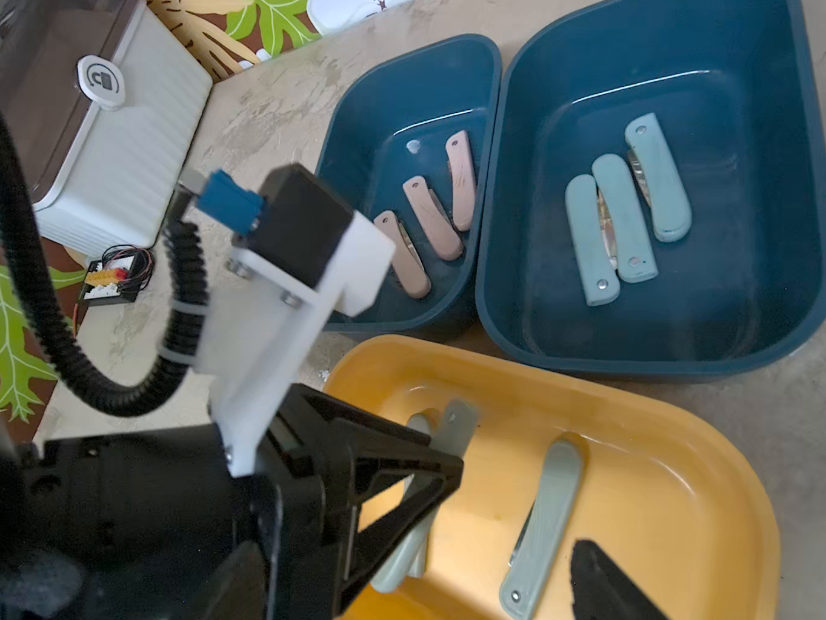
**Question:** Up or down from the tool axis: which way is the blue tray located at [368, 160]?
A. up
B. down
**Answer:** A

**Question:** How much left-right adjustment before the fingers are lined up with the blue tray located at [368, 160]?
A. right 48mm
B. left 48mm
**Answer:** B

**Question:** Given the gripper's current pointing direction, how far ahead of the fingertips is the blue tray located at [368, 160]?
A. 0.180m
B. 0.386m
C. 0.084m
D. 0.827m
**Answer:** B

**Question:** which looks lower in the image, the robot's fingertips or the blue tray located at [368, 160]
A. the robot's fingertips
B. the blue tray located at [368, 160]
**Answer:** A

